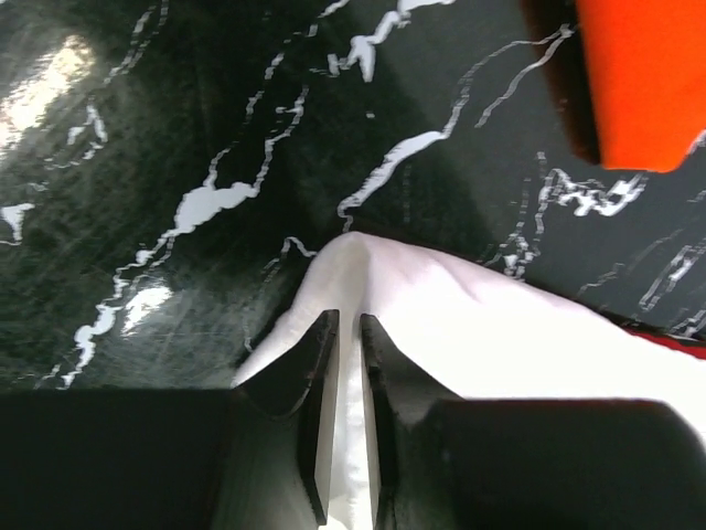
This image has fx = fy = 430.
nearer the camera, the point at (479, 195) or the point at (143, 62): the point at (143, 62)
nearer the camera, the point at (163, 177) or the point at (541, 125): the point at (163, 177)
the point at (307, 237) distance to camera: 158 mm
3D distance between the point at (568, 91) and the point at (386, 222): 93 mm
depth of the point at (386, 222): 168 mm
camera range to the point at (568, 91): 174 mm
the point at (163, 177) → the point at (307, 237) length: 52 mm
